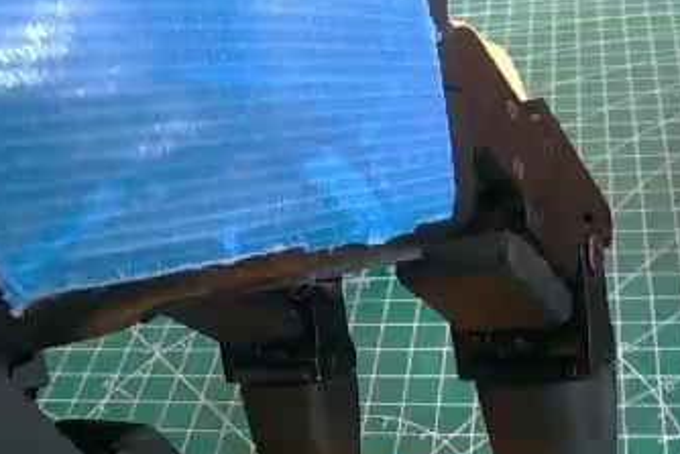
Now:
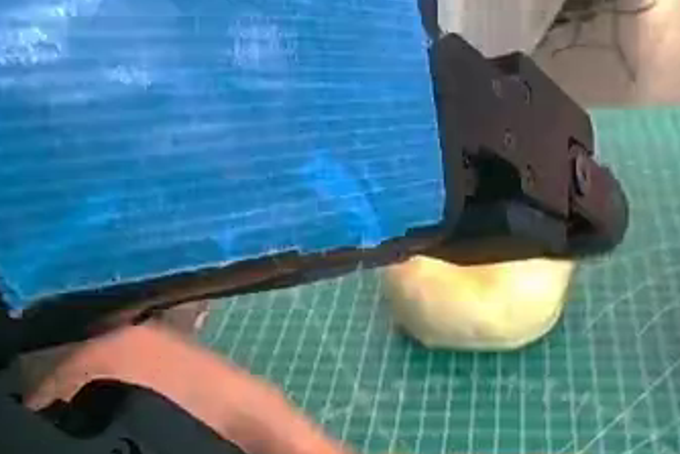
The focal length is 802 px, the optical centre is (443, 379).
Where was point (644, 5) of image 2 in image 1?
out of view
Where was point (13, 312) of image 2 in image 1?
on the gripper
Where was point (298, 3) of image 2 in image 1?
moved
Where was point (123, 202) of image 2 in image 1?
on the gripper
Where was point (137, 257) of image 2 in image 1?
on the gripper
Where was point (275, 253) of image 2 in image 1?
on the gripper
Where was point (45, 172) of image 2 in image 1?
on the gripper
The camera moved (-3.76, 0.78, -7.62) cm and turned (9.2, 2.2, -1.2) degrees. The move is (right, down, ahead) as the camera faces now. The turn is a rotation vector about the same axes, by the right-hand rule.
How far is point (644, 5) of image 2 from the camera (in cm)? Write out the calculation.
Same point in image 1: out of view, so can't triangulate
Depth ≈ 255.7 cm
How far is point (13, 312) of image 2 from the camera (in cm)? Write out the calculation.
Same point in image 1: it moves with the camera, so can't triangulate
Depth ≈ 5.8 cm
